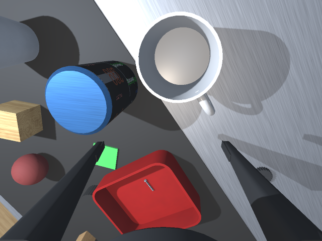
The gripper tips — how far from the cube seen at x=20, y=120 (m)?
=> About 0.249 m straight-line.
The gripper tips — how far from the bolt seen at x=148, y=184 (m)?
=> About 0.196 m straight-line.
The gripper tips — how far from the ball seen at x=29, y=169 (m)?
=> About 0.276 m straight-line.
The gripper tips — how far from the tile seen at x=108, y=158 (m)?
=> About 0.198 m straight-line.
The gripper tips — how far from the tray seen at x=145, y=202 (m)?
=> About 0.239 m straight-line.
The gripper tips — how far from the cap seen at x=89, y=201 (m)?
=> About 0.261 m straight-line.
